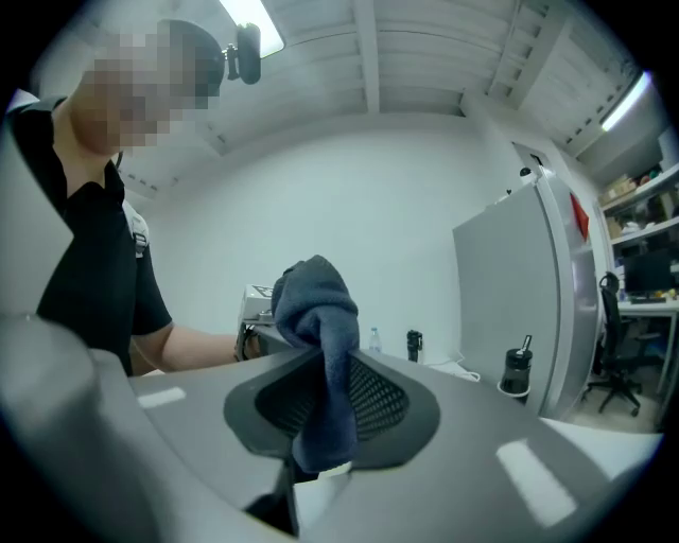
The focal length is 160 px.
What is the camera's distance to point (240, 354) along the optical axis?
0.18m

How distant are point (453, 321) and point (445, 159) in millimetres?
1133

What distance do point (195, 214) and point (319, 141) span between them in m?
1.45

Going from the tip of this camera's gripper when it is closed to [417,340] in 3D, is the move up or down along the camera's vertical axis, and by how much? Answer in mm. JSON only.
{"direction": "down", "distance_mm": 330}

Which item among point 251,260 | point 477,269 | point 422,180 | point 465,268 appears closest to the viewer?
point 477,269

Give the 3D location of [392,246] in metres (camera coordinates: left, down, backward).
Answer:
(-0.317, -0.134, -0.915)

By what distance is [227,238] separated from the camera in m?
1.16

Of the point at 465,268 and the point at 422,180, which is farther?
the point at 422,180

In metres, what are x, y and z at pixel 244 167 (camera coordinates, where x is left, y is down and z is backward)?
(0.900, -0.982, -1.254)

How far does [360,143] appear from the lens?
1.06 meters

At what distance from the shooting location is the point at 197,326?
1118 mm

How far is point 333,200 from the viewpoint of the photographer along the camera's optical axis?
1023 mm

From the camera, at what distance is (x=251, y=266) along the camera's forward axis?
1.07 metres

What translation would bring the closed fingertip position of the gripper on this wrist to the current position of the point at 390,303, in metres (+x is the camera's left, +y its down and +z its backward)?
(-0.306, 0.145, -0.767)

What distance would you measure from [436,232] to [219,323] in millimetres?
1696

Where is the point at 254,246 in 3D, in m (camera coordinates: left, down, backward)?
(0.619, -0.166, -1.091)

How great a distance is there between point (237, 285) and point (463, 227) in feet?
4.84

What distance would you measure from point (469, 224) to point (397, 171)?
61.8 cm

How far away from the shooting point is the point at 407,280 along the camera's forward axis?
0.87m

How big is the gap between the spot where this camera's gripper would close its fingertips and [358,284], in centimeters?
82.5

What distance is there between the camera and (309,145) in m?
1.14

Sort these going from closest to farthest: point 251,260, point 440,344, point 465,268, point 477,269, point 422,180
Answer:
point 477,269, point 465,268, point 440,344, point 422,180, point 251,260

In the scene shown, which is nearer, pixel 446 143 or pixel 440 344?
pixel 440 344

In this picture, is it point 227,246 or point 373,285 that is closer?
point 373,285

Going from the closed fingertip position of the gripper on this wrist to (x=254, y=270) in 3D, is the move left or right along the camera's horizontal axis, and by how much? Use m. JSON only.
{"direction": "left", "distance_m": 0.593}

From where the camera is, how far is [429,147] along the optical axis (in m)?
0.95

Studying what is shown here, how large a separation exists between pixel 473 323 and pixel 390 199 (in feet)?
2.77
